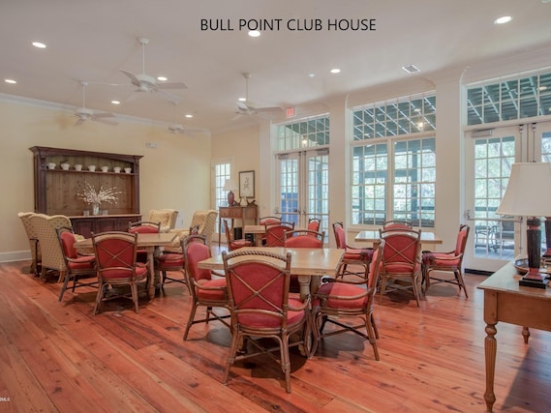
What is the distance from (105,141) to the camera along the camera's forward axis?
27.7ft

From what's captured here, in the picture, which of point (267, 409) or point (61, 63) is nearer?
point (267, 409)

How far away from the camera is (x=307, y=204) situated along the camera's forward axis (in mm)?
7968

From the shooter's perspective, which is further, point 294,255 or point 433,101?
point 433,101

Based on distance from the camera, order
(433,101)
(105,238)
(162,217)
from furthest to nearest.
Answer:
1. (162,217)
2. (433,101)
3. (105,238)

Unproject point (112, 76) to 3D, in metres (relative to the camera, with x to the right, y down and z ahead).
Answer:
(-2.82, -2.26, 5.98)

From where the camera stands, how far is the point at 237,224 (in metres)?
9.31

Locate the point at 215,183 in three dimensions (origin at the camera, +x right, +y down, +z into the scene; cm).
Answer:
(-183, -71, 1044)

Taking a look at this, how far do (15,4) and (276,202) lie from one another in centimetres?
600

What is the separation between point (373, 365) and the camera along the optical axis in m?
2.60

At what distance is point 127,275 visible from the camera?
13.1 feet

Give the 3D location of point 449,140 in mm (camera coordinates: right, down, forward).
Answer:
(2982, -1125, 5652)

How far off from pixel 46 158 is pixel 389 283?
7.51 m

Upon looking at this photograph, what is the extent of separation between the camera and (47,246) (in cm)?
547

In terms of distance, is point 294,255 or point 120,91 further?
point 120,91

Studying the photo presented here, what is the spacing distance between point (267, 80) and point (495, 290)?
17.4 feet

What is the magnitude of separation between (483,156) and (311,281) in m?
4.28

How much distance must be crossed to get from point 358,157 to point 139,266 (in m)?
4.81

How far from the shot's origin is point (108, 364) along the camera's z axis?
8.93 feet

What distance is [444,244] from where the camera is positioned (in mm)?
5774

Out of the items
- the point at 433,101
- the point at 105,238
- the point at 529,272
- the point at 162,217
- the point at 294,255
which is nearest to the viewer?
the point at 529,272

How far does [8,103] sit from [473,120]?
9.03 m

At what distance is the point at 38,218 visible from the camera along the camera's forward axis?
5457mm
